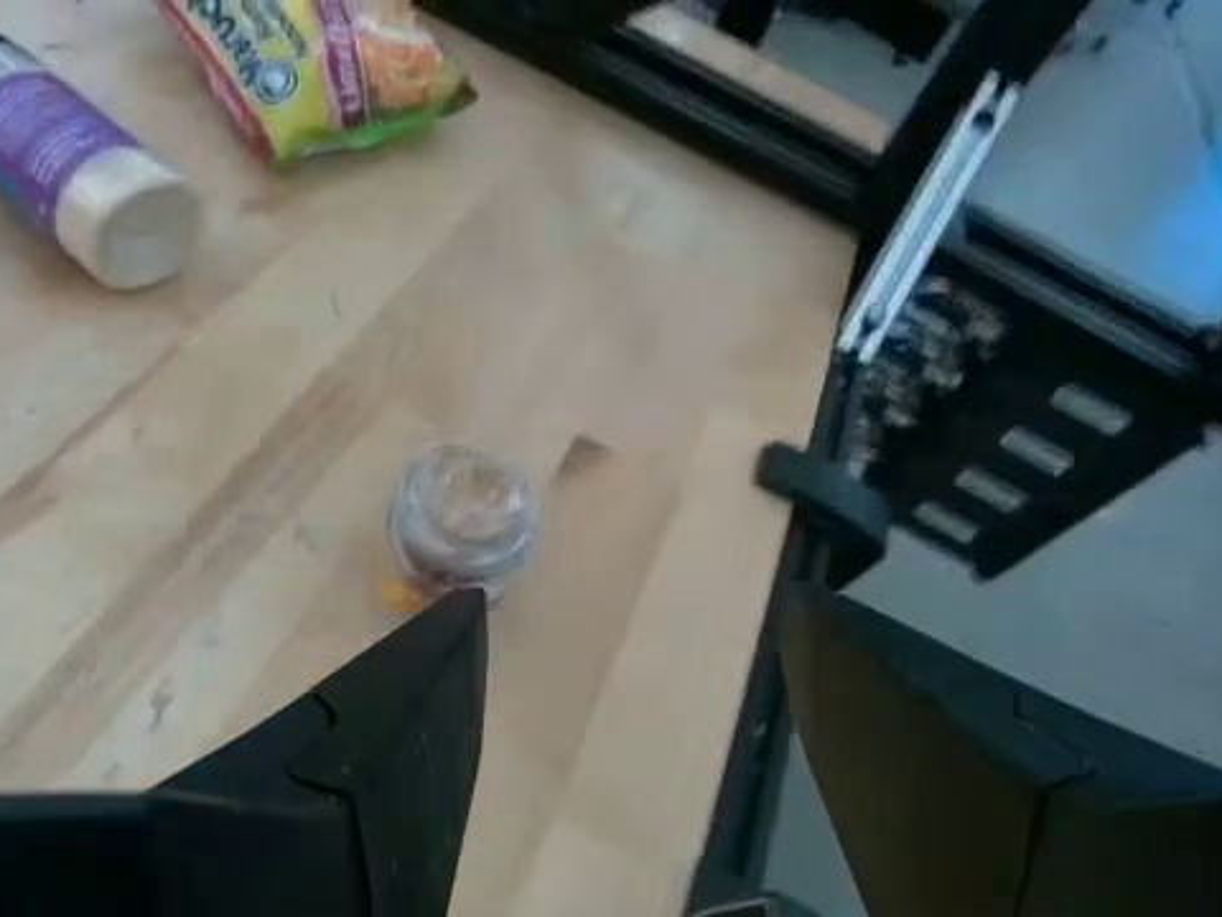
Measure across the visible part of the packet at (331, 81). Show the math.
Actual size ≈ 11.6 cm
Endpoints: (210, 81), (467, 81)
Size in pixels = 467 − 210 = 257 px
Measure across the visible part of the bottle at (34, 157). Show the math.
Actual size ≈ 4.3 cm
Endpoints: (4, 195), (83, 99)
Size in pixels = √((83 − 4)² + (195 − 99)²) = 124 px
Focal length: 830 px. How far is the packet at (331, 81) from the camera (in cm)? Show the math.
Depth = focal length × actual size ÷ size in pixels = 830 × 11.6 ÷ 257 = 37.5 cm
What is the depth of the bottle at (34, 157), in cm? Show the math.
Depth = focal length × actual size ÷ size in pixels = 830 × 4.3 ÷ 124 = 28.8 cm
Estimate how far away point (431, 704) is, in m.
0.08
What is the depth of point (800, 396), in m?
0.39
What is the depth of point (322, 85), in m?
0.36
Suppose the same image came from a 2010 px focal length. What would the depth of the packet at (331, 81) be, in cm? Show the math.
Depth = focal length × actual size ÷ size in pixels = 2010 × 11.6 ÷ 257 = 90.7 cm
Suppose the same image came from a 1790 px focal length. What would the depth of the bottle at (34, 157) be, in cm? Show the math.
Depth = focal length × actual size ÷ size in pixels = 1790 × 4.3 ÷ 124 = 62.1 cm
